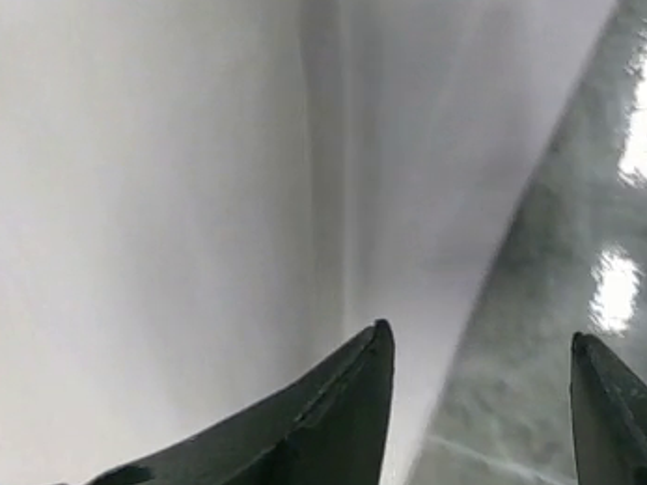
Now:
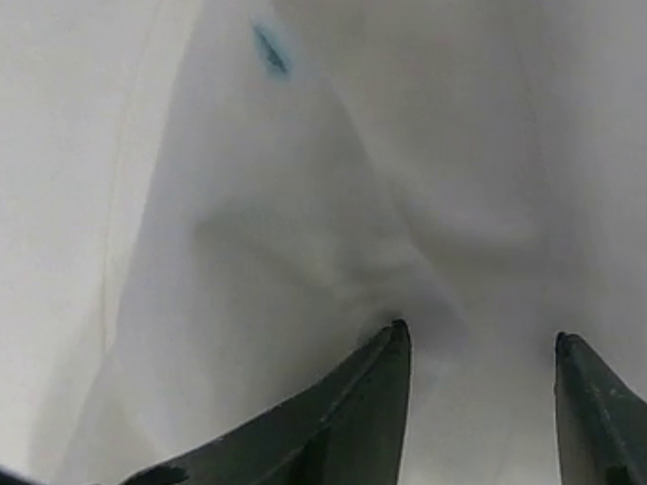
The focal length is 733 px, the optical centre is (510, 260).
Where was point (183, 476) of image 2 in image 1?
on the gripper
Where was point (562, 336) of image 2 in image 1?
on the gripper
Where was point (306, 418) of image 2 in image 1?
on the gripper
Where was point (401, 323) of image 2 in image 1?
moved
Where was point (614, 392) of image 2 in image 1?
on the gripper
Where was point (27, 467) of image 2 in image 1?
out of view
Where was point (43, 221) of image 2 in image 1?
out of view
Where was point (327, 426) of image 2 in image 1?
on the gripper
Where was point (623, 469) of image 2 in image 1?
on the gripper
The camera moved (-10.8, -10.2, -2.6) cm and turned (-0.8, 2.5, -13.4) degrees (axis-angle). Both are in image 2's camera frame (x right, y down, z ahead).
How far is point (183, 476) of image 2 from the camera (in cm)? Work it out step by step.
Match in image 1: it moves with the camera, so can't triangulate
Depth by eye: about 7.4 cm
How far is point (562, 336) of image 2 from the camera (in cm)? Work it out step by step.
Match in image 1: it moves with the camera, so can't triangulate
Depth by eye: about 14.6 cm
